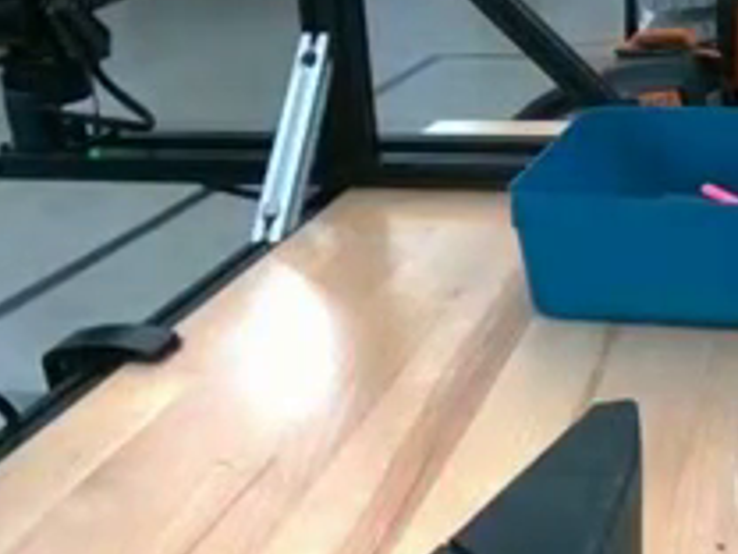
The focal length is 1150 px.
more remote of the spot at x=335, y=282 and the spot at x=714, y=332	the spot at x=335, y=282
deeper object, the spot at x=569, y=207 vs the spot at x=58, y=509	the spot at x=569, y=207
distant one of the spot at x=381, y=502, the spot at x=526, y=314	the spot at x=526, y=314
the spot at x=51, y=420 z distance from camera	54.1 centimetres
